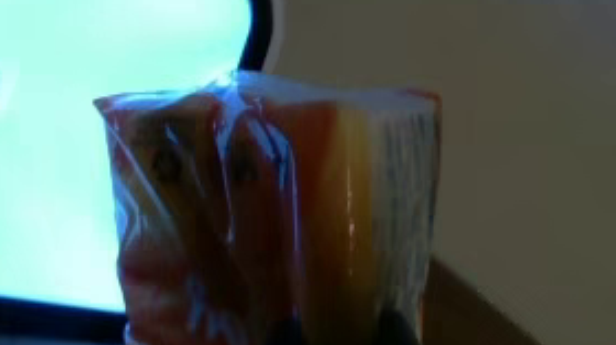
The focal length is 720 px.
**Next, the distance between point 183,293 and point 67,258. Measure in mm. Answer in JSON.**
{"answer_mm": 40}

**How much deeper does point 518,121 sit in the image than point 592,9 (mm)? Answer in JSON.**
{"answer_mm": 60}

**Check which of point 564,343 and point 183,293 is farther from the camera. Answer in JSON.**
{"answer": "point 564,343"}

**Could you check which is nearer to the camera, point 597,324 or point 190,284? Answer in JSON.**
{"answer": "point 190,284"}

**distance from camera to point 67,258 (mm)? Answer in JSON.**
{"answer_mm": 134}

